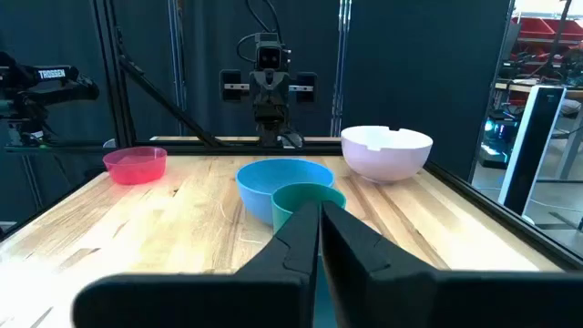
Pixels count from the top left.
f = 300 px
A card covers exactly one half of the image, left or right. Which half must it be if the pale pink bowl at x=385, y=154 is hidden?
right

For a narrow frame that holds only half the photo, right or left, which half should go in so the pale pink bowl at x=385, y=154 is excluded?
left

